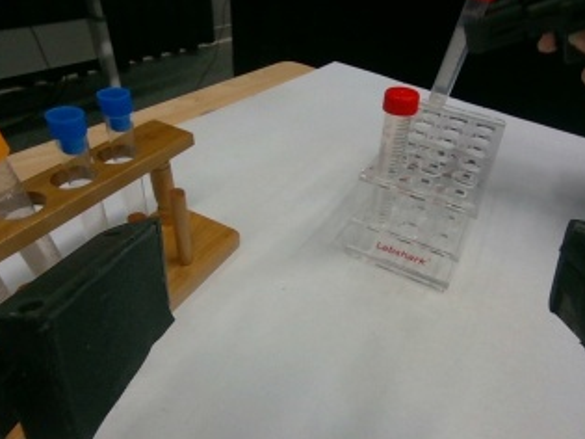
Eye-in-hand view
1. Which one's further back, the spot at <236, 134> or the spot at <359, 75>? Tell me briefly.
Looks like the spot at <359, 75>.
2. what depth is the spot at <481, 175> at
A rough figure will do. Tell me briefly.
11 in from the camera.
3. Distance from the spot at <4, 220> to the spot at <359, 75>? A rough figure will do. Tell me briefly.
About 21 in.
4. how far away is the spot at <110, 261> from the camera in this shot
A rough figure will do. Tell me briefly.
3 in or so.
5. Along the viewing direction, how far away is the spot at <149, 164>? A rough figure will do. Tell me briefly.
Estimated at 10 in.
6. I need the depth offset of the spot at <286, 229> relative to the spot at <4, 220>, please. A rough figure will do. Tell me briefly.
by 5 in
